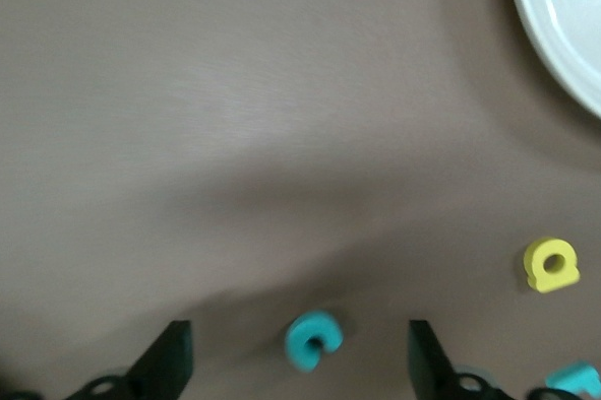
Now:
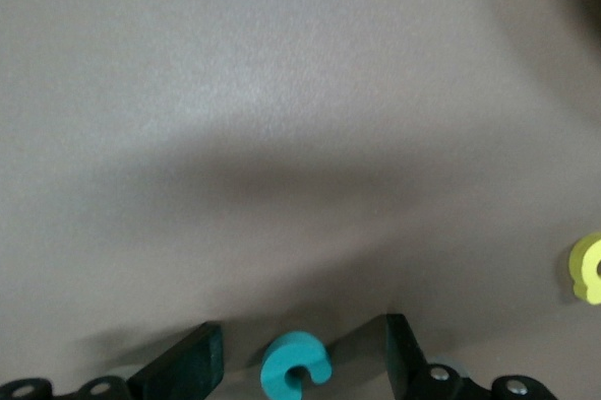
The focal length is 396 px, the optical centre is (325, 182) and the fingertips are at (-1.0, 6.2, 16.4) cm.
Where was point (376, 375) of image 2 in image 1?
[379, 342]
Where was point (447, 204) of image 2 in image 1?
[429, 215]
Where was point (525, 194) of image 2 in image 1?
[488, 207]
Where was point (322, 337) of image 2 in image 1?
[334, 315]
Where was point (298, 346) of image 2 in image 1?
[316, 321]
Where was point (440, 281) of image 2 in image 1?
[424, 273]
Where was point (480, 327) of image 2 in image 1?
[456, 310]
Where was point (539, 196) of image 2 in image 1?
[499, 209]
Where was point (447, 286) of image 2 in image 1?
[430, 278]
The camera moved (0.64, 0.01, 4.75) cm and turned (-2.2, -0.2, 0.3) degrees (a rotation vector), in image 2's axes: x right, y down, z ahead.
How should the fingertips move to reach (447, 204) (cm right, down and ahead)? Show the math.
Same point in image 1: (429, 215)
Lens distortion: small
With the camera's turn undone = (429, 215) rotated by (2.2, 0.2, -0.3) degrees = (430, 199)
Disparity in x = 430 - 447 = -17 px
Pixels from centre = 430 - 325 = 105 px
Depth = (focal length * move right - pixels from centre * move ahead) / disparity = (396 * 0.64 - 105 * 4.75) / (-17) = (253.44 - 498.75) / (-17) = -245.31 / (-17) = 14.4 cm
Right of the camera = (x - centre x) * depth / focal length = (447 - 325) * 14.4 / 396 = 4.4 cm
Down from the camera = (y - centre y) * depth / focal length = (204 - 182) * 14.4 / 396 = 0.8 cm
Offset = (right, down, depth) - fingertips = (4.4, 0.8, 14.4) - (-1.0, 6.2, 16.4) = (5.4, -5.4, -2.0) cm
Between the fingers? no
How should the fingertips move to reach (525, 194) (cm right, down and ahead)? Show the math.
Same point in image 1: (488, 207)
Lens distortion: small
With the camera's turn undone = (488, 207) rotated by (2.2, 0.2, -0.3) degrees = (489, 191)
Disparity in x = 489 - 525 = -36 px
Pixels from centre = 489 - 325 = 164 px
Depth = (focal length * move right - pixels from centre * move ahead) / disparity = (396 * 0.64 - 164 * 4.75) / (-36) = (253.44 - 779) / (-36) = -525.56 / (-36) = 14.6 cm
Right of the camera = (x - centre x) * depth / focal length = (525 - 325) * 14.6 / 396 = 7.4 cm
Down from the camera = (y - centre y) * depth / focal length = (194 - 182) * 14.6 / 396 = 0.4 cm
Offset = (right, down, depth) - fingertips = (7.4, 0.4, 14.6) - (-1.0, 6.2, 16.4) = (8.4, -5.8, -1.8) cm
Between the fingers? no
